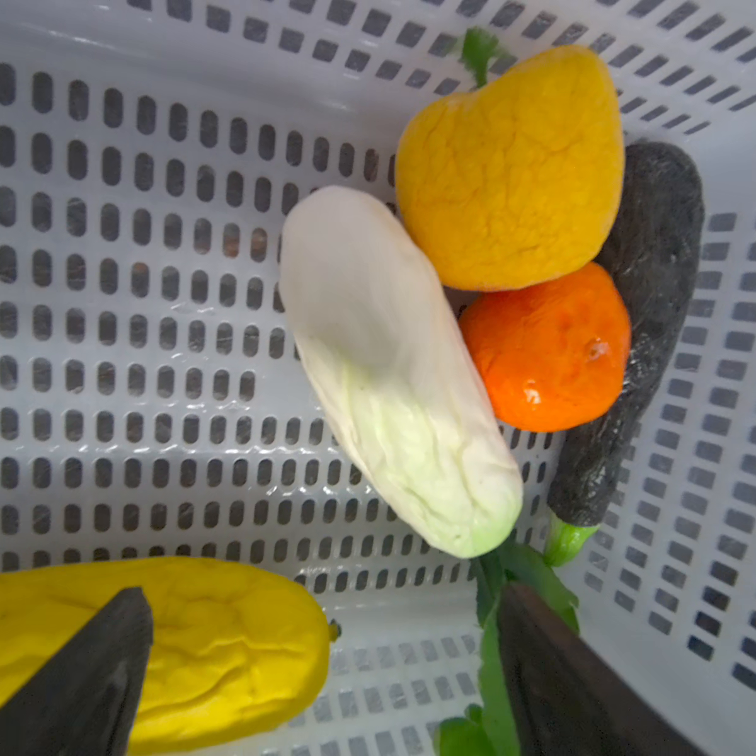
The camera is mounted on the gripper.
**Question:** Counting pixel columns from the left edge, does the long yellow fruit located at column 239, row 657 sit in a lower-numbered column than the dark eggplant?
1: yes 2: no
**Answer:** 1

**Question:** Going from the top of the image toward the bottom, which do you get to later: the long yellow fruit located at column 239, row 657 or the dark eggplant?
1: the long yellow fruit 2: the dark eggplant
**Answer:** 1

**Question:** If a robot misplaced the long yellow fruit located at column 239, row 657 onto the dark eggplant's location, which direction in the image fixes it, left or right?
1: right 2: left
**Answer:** 2

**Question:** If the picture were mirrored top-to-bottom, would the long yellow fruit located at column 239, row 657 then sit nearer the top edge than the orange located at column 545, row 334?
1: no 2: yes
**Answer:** 2

